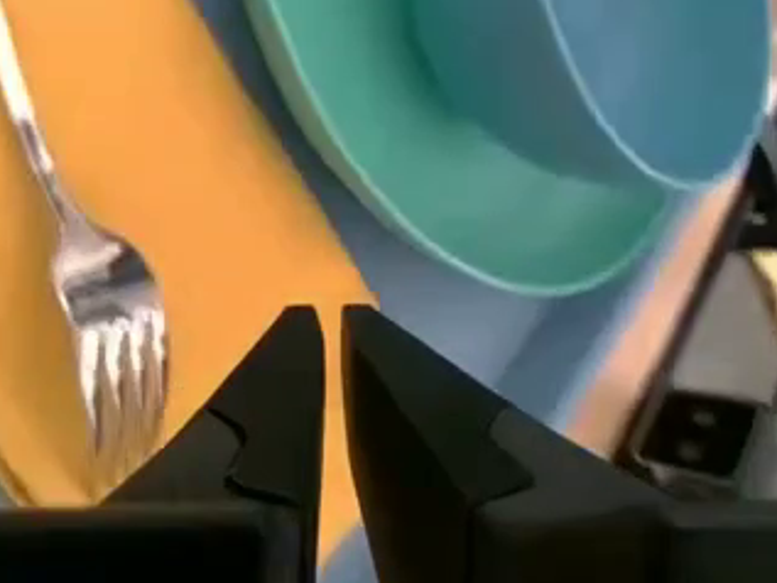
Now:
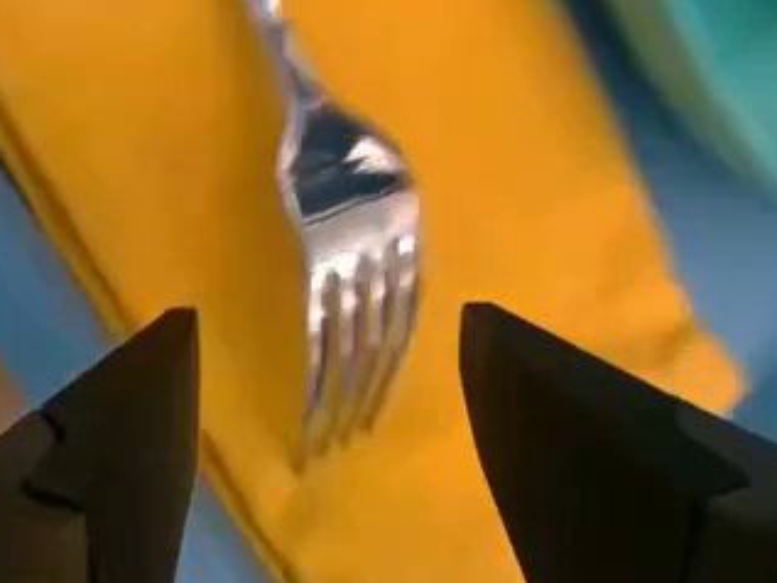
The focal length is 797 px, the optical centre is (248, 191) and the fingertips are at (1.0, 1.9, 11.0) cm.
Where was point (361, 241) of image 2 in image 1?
[115, 326]
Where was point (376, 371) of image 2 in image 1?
[143, 423]
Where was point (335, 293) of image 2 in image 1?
[103, 364]
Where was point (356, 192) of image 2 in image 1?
[110, 285]
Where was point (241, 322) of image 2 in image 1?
[36, 391]
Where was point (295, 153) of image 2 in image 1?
[63, 268]
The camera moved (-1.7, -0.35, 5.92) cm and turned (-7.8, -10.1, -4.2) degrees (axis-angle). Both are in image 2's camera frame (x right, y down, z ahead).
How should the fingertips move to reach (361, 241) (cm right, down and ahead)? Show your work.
In image 1: (115, 326)
Lens distortion: small
With the camera's turn undone = (115, 326) rotated by (7.8, 10.1, 4.2) degrees = (252, 210)
Parallax in x = 252 - 361 = -109 px
Pixels from centre = 252 - 248 = 4 px
Depth = (focal length × move right - pixels from centre × move ahead) / parallax = (797 × (-1.7) - 4 × 5.92) / (-109) = (-1354.9 - 23.68) / (-109) = -1378.58 / (-109) = 12.6 cm
Right of the camera = (x - centre x) × depth / focal length = (361 - 248) × 12.6 / 797 = 1.8 cm
Down from the camera = (y - centre y) × depth / focal length = (241 - 191) × 12.6 / 797 = 0.8 cm
From the fingertips = (right, down, depth) - fingertips = (1.8, 0.8, 12.6) - (1.0, 1.9, 11.0) = (0.8, -1.1, 1.6) cm
Between the fingers? no
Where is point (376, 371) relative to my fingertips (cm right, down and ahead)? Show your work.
In image 1: (143, 423)
Lens distortion: small
With the camera's turn undone = (143, 423) rotated by (7.8, 10.1, 4.2) degrees = (273, 305)
Parallax in x = 273 - 376 = -103 px
Pixels from centre = 273 - 248 = 25 px
Depth = (focal length × move right - pixels from centre × move ahead) / parallax = (797 × (-1.7) - 25 × 5.92) / (-103) = (-1354.9 - 148) / (-103) = -1502.9 / (-103) = 14.6 cm
Right of the camera = (x - centre x) × depth / focal length = (376 - 248) × 14.6 / 797 = 2.3 cm
Down from the camera = (y - centre y) × depth / focal length = (371 - 191) × 14.6 / 797 = 3.3 cm
From the fingertips = (right, down, depth) - fingertips = (2.3, 3.3, 14.6) - (1.0, 1.9, 11.0) = (1.3, 1.4, 3.6) cm
Between the fingers? no
